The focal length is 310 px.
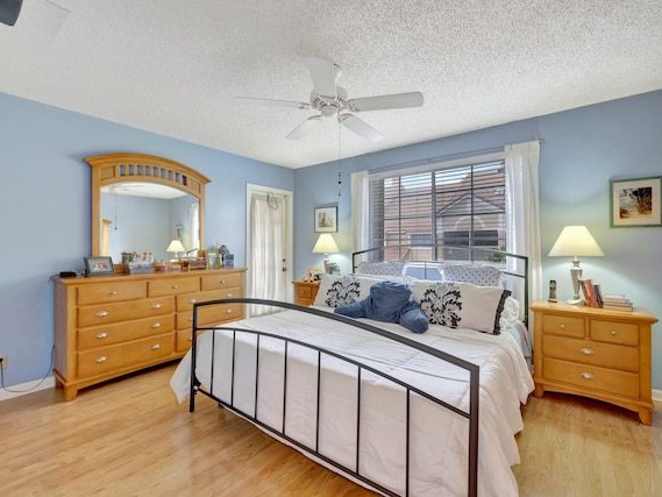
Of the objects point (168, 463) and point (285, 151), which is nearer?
point (168, 463)

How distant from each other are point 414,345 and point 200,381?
1808 millimetres

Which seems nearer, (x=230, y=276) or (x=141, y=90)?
(x=141, y=90)

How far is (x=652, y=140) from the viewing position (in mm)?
2458

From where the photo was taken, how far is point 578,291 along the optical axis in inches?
102

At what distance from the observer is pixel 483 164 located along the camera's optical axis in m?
3.37

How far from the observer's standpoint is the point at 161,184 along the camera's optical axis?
11.8ft

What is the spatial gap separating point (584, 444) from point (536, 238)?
5.66ft

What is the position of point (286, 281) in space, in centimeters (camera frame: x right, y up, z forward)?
(-71, -53, 509)

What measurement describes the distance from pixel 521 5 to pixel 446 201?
85.5 inches

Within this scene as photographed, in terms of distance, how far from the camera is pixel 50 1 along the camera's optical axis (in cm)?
166

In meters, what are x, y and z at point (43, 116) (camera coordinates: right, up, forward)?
(-2.55, 1.17, 2.85)

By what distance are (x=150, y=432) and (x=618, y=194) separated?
4070 mm

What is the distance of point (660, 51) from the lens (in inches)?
76.7

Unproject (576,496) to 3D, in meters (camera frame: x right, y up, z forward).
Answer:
(1.23, -1.23, 1.51)

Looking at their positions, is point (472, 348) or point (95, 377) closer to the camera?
point (472, 348)

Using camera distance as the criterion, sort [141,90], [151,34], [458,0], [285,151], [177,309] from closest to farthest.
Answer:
1. [458,0]
2. [151,34]
3. [141,90]
4. [177,309]
5. [285,151]

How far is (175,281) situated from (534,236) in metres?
3.63

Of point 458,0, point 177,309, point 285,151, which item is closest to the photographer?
point 458,0

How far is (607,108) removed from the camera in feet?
8.63

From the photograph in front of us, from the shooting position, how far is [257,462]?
1.82 meters

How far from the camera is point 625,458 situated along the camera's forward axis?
177 centimetres

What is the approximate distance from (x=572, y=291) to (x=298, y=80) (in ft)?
9.94
